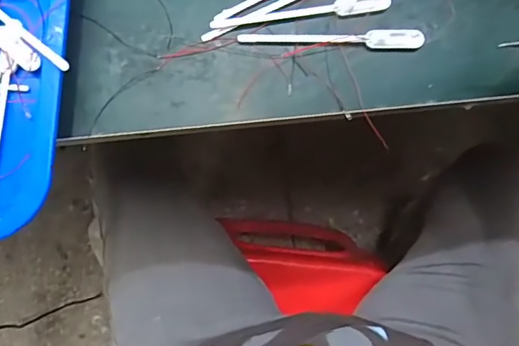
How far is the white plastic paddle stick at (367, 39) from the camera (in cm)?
39.4
